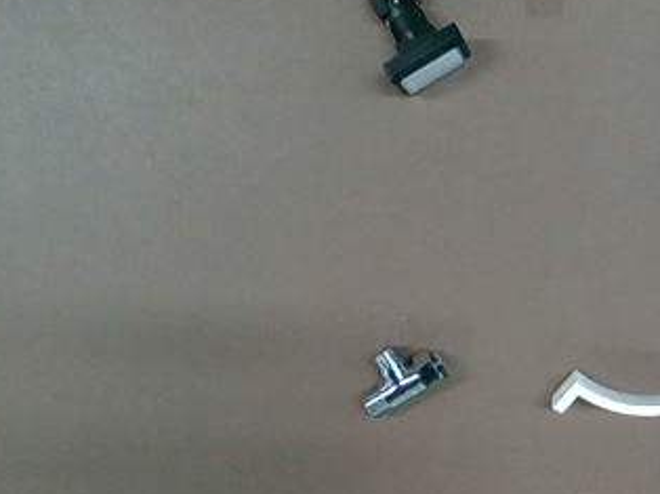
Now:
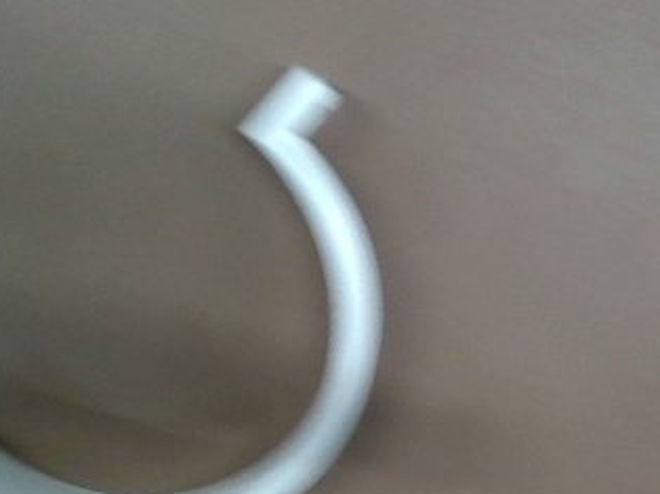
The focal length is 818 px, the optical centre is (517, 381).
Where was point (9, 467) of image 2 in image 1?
[605, 391]
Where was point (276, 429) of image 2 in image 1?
out of view
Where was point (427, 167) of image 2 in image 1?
out of view
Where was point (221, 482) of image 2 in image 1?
out of view
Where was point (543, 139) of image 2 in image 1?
out of view
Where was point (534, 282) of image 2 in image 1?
out of view
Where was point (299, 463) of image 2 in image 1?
out of view
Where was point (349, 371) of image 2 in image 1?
out of view
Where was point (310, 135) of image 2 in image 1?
out of view
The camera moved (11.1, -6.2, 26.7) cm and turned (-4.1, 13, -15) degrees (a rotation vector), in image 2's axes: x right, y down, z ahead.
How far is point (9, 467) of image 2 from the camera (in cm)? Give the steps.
In image 1: (605, 391)
Lens distortion: small
Corrected for the turn = (605, 391) rotated by (4.1, -13, 15) degrees = (423, 331)
Shift in x = 423 - 9 = 414 px
Pixels from centre = 423 - 517 = -94 px
Depth = (focal length * move right - pixels from centre * move ahead) / shift = (818 * 11.1 - (-94) * 26.7) / 414 = (9079.8 - (-2509.8)) / 414 = 11589.6 / 414 = 28.0 cm
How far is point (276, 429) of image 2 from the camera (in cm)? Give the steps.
In image 1: out of view, so can't triangulate
Depth ~ 28.5 cm
